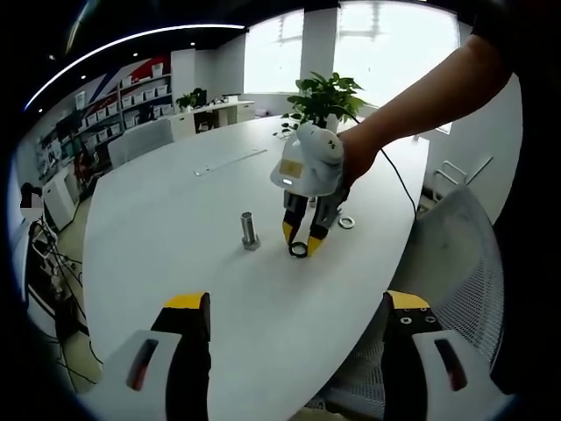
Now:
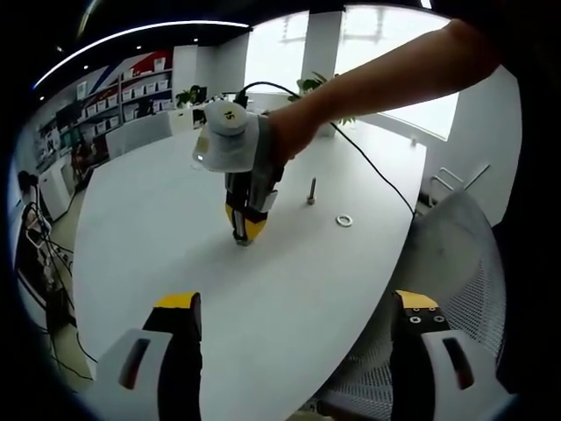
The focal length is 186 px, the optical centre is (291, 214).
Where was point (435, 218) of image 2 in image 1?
[437, 216]
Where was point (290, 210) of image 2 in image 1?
hidden
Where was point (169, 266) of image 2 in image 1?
[179, 273]
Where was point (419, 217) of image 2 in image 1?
[422, 214]
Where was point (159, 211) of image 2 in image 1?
[166, 220]
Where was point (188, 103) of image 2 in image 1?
[189, 107]
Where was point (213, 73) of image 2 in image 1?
[212, 76]
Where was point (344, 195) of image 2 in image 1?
hidden
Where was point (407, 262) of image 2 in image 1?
[409, 261]
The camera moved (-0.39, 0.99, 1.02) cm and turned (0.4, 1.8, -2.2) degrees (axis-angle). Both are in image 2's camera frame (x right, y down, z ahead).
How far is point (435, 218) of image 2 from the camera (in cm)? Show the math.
Match in image 1: (437, 216)
Lens distortion: too large to triangulate
Estimated depth ≈ 31.8 cm
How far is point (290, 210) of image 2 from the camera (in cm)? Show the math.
Match in image 1: hidden, so can't triangulate
Estimated depth ≈ 37.6 cm
